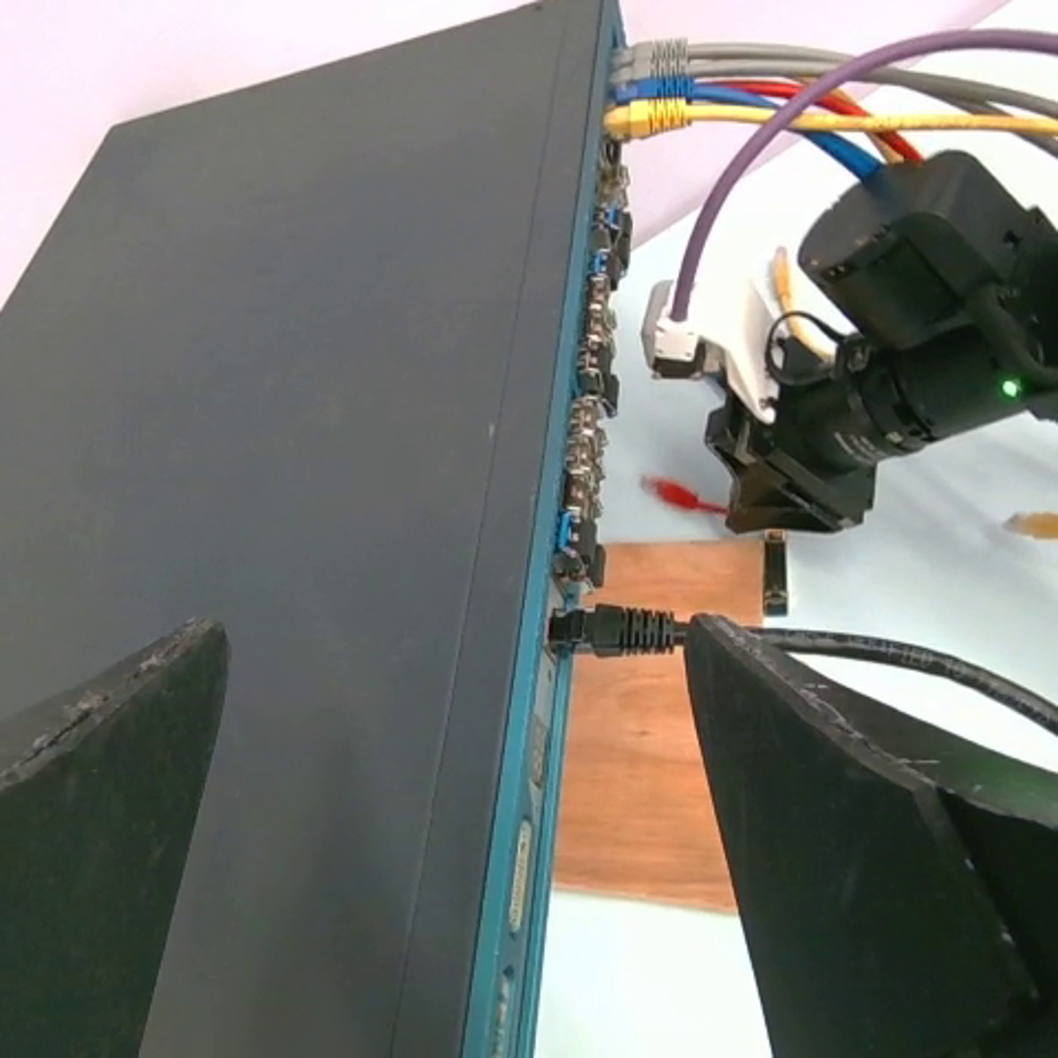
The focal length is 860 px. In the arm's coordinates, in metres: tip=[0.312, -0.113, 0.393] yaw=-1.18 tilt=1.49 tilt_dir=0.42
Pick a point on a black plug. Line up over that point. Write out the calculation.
Black plug: at (622, 631)
Spot straight below the gripper: (718, 953)
Gap right in the image: about 0.016 m (measured parallel to the ground, though from here the point appears left of the landing spot)
Gap up in the image: about 0.041 m
Image right, in the arm's axes = (cos(yaw), sin(yaw)) = (cos(-1.18), sin(-1.18)) = (0.381, -0.925)
Image up, in the arm's axes = (-sin(yaw), cos(yaw)) = (0.925, 0.381)
Move = gap right * image right + gap up * image up = 0.016 * (0.381, -0.925) + 0.041 * (0.925, 0.381) = (0.044, 0.001) m
Target = tip + move = (0.312, -0.113) + (0.044, 0.001) = (0.356, -0.112) m
Length of the move = sqrt(0.044^2 + 0.001^2) = 0.044 m
Lined up before the move (within 0.02 m)? 0.044 >= 0.02, so no
